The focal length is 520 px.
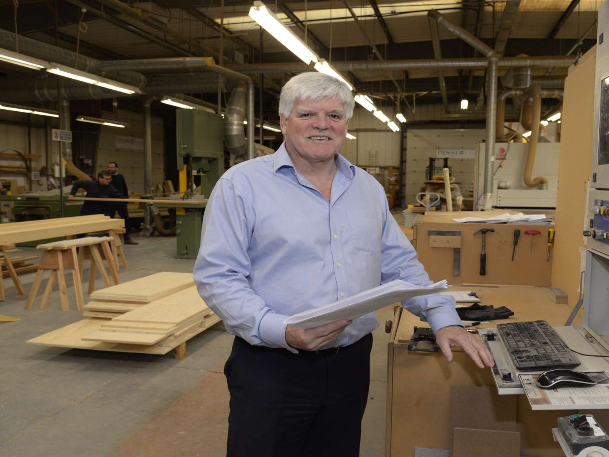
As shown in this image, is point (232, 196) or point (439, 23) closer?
point (232, 196)

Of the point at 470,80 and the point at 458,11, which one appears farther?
the point at 470,80

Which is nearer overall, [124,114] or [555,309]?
[555,309]

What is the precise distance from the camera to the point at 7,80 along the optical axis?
9.77m

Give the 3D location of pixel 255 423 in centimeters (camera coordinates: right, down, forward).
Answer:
(-13, 53, 141)

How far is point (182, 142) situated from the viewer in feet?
24.6

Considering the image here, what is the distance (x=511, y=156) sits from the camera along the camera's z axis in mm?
6073

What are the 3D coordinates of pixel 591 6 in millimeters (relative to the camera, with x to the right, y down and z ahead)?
(4185, -3231, 7433)

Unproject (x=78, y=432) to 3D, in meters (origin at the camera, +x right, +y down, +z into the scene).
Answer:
(-1.16, 1.05, 2.73)

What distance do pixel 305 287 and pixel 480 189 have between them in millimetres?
6134

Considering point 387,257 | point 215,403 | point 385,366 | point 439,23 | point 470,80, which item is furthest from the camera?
point 470,80

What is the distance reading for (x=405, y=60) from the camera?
331 inches

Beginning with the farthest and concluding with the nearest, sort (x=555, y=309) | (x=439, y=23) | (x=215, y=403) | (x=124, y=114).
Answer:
(x=124, y=114) > (x=439, y=23) > (x=215, y=403) > (x=555, y=309)

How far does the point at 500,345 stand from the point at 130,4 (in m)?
7.23

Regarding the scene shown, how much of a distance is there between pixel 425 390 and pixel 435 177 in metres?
9.16

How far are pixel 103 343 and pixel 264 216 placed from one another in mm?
2809

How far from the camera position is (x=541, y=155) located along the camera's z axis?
19.2 feet

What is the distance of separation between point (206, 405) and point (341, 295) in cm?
190

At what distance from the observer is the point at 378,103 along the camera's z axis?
642 inches

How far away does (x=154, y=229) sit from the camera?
36.5 feet

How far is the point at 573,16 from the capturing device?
26.2 feet

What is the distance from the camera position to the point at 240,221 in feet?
4.60

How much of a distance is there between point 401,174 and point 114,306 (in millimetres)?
13584
